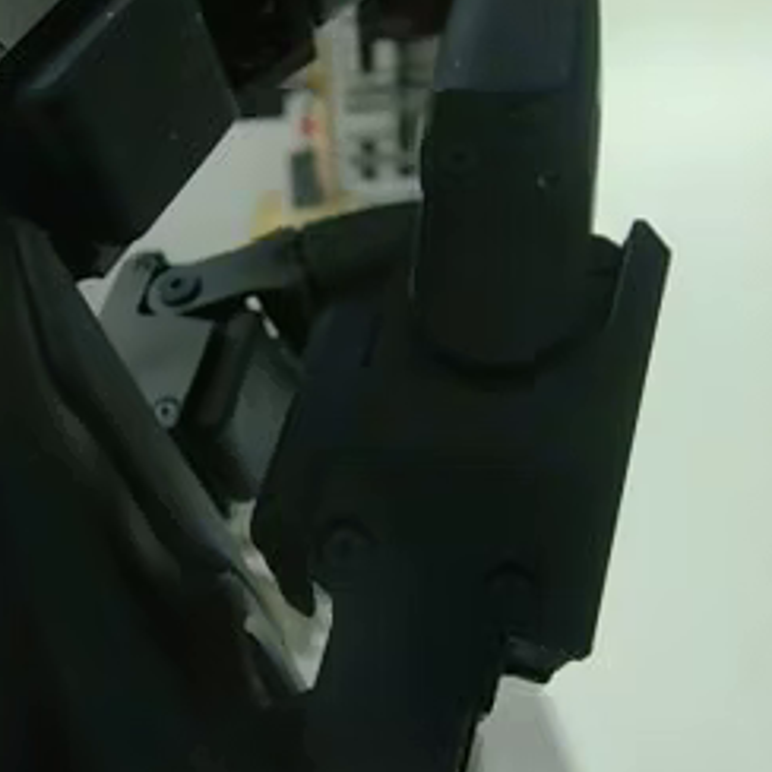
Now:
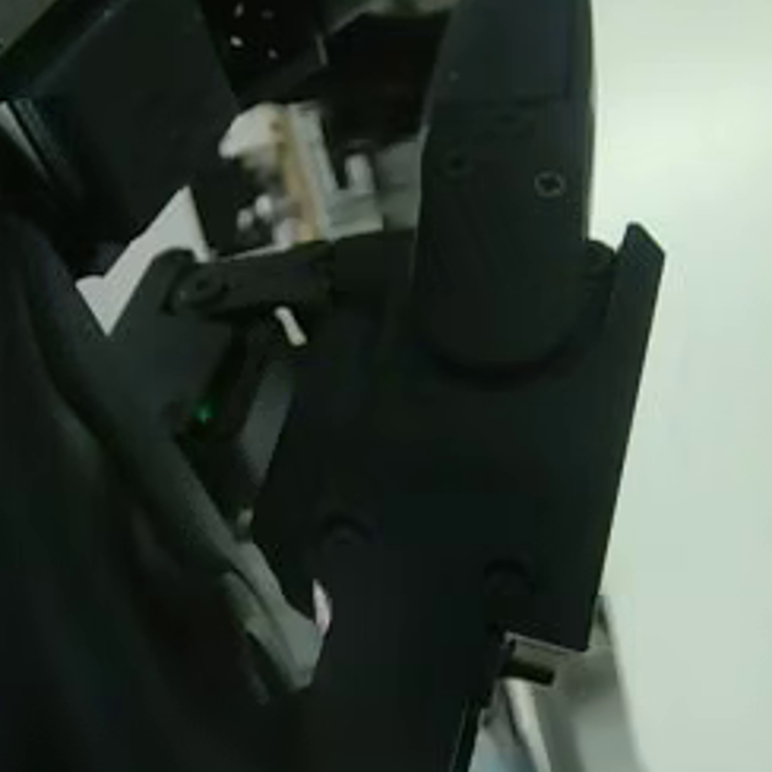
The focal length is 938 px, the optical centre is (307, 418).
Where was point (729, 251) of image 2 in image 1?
[725, 204]
